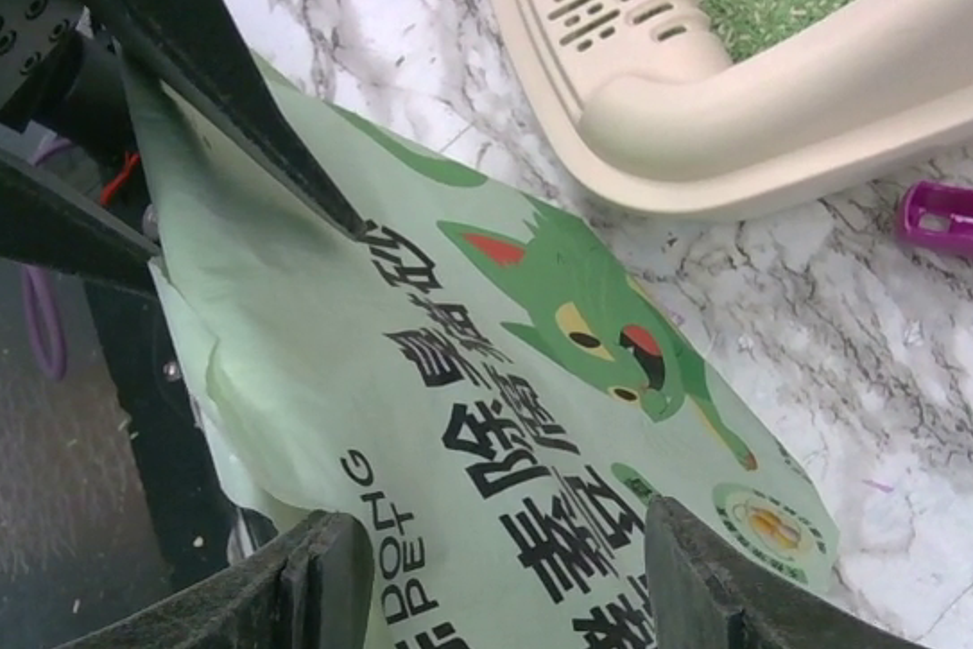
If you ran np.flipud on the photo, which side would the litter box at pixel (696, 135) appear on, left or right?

right

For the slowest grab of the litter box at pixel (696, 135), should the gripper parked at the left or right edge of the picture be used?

left

